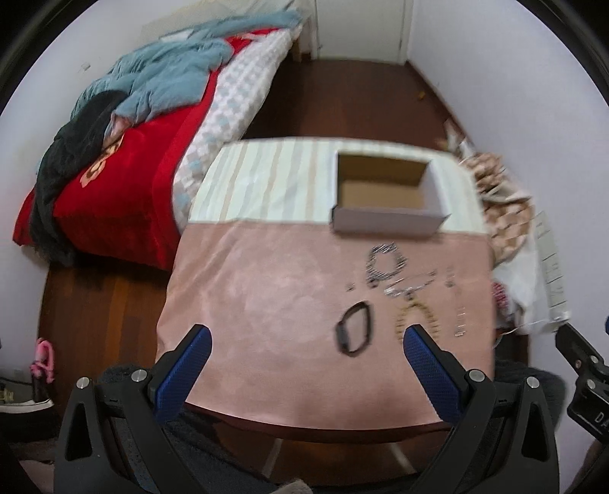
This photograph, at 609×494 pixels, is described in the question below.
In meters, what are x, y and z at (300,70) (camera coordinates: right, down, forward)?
(-0.054, -1.597, 1.510)

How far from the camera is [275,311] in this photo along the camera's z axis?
1.081ft

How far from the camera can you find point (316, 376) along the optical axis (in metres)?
0.29

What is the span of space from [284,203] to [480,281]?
0.37m

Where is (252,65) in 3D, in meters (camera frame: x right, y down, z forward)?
(-0.212, -0.756, 0.667)

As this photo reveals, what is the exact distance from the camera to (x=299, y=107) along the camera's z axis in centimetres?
122.9

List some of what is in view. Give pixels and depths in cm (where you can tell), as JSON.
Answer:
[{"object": "wooden bead bracelet", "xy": [415, 317]}, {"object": "open empty cardboard box", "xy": [384, 190], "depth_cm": 40.0}, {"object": "black band", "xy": [355, 333]}, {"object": "bed", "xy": [125, 152], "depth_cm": 45.3}, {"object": "silver bracelet", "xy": [384, 262]}]

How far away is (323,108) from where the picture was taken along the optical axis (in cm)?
121.0

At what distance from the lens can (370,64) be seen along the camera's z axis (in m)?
1.55

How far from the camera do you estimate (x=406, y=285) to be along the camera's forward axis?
331mm

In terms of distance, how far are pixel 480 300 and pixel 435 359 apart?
1.097 ft

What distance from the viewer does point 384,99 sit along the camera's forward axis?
1250 millimetres

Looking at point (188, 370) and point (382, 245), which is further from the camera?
point (382, 245)

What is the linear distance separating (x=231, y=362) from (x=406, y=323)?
260 millimetres

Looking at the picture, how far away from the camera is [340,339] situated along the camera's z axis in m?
0.31

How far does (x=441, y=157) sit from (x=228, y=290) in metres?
0.51

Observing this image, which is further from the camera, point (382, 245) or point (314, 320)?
point (382, 245)

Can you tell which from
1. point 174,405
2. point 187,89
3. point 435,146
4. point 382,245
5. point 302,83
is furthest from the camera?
point 302,83
